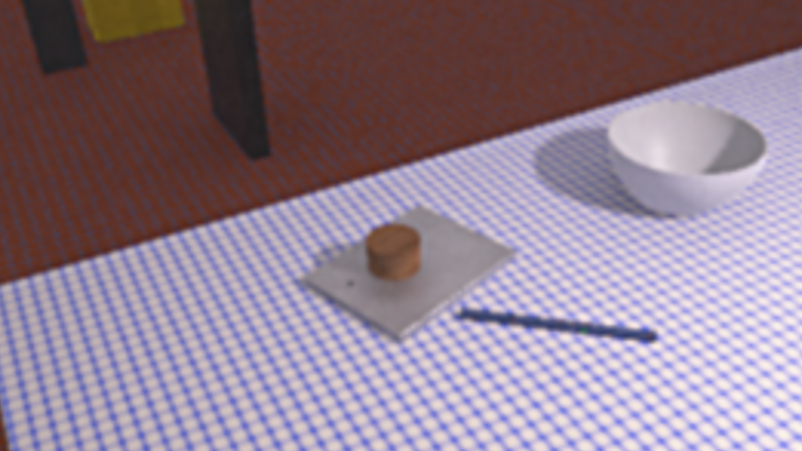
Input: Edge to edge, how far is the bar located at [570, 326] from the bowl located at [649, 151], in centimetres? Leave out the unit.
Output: 17
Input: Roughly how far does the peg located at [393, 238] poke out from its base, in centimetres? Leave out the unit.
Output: 3
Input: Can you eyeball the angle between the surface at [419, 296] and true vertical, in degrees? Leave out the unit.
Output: 89
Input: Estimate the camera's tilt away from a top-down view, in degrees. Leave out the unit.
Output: 56
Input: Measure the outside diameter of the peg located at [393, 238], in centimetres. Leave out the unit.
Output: 5
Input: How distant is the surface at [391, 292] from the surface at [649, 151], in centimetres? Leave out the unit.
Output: 37
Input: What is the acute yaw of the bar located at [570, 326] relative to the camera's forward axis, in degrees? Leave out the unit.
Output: 77
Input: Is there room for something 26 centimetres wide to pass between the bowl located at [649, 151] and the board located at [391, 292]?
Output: nope
